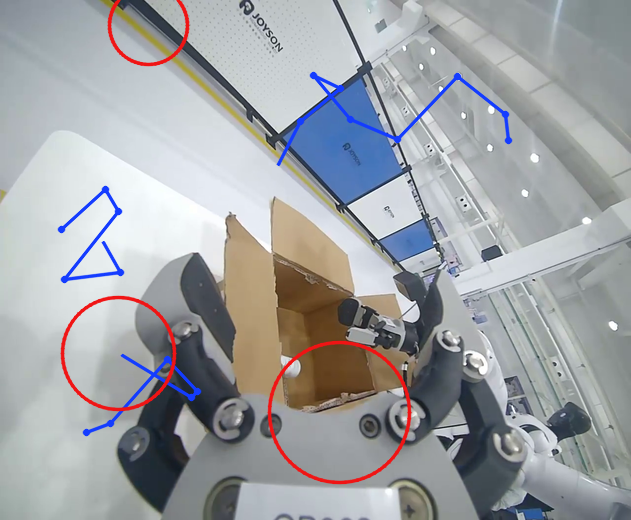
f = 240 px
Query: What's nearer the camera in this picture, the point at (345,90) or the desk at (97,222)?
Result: the desk at (97,222)
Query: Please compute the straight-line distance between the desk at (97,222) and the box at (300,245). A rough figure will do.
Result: around 0.3 m
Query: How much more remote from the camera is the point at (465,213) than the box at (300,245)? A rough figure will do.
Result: around 5.3 m
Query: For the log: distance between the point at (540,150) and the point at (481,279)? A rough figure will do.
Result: around 3.1 m
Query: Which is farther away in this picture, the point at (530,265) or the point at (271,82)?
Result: the point at (530,265)
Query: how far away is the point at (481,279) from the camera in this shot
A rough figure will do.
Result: around 5.4 m
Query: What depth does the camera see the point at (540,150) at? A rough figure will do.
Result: around 4.8 m
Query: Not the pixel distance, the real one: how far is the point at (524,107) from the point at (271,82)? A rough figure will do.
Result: around 5.8 m
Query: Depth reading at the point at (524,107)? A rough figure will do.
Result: around 4.7 m
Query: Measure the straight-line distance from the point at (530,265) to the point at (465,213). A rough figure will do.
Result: around 1.8 m
